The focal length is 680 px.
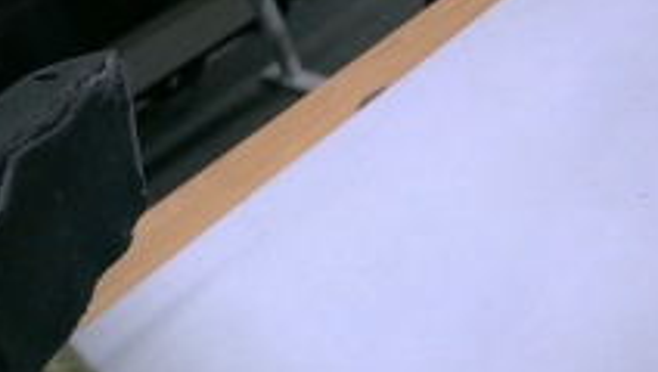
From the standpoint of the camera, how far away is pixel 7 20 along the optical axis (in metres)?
1.556

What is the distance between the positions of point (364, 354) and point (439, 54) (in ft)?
0.973

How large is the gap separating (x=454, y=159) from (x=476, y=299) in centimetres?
12.0

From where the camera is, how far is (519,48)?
52.1cm

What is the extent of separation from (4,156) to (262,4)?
191.4 cm

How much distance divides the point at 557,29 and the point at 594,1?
49 millimetres

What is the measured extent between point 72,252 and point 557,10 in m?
0.541

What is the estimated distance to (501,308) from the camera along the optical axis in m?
0.334

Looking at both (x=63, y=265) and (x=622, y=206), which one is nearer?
(x=63, y=265)

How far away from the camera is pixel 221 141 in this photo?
1920 millimetres

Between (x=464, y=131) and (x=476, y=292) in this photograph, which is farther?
(x=464, y=131)

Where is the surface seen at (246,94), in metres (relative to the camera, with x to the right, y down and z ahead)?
(-0.249, -0.285, 2.092)

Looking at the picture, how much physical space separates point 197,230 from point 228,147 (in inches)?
55.20

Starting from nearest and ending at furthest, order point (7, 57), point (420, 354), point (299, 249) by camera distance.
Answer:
point (420, 354) < point (299, 249) < point (7, 57)

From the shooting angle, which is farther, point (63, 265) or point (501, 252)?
point (501, 252)

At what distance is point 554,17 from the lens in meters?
0.541

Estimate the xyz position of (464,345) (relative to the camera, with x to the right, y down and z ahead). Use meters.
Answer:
(0.065, 0.075, 0.325)

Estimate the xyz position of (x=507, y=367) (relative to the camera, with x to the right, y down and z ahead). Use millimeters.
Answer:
(81, 81, 308)

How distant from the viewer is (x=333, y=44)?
2.175m

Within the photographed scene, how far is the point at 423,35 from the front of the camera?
62.2 cm

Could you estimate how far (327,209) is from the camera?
44.1 centimetres

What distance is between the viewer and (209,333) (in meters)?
0.392

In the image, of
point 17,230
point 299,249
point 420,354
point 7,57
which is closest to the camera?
point 17,230
